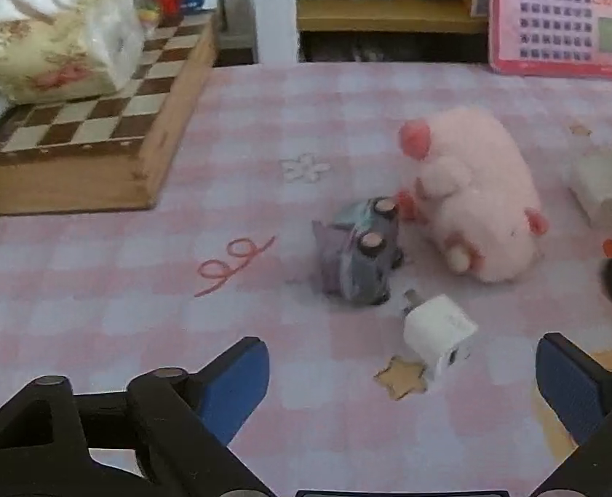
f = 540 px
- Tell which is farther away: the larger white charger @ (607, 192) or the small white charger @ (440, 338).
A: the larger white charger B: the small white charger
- A: the larger white charger
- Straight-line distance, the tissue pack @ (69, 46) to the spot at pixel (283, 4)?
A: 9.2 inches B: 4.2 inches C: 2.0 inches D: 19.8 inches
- A: 9.2 inches
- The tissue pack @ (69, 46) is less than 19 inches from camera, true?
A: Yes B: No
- A: Yes
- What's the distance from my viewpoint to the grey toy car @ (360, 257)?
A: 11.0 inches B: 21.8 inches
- A: 11.0 inches
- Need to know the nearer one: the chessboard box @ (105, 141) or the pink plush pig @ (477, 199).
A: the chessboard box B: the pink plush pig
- B: the pink plush pig
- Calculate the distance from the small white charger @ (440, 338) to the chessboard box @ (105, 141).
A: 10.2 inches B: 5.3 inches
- A: 10.2 inches
